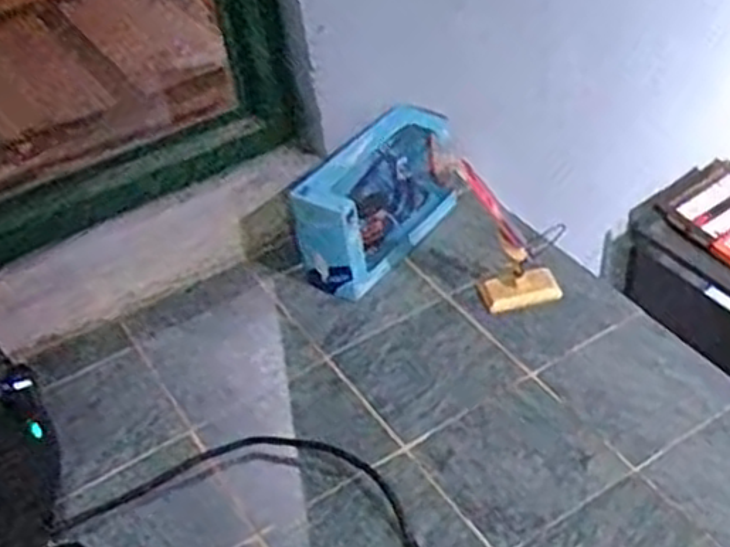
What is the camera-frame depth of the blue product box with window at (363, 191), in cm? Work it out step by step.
Edges: (299, 258), (449, 136)
Real size across the line of sight ≈ 22.0 cm
Apparent size = √((449 − 299)² + (258 − 136)²) = 193 px
Focal length ≈ 950 px
Distance = focal length × real size ÷ apparent size = 950 × 22.0 ÷ 193 = 108.3 cm
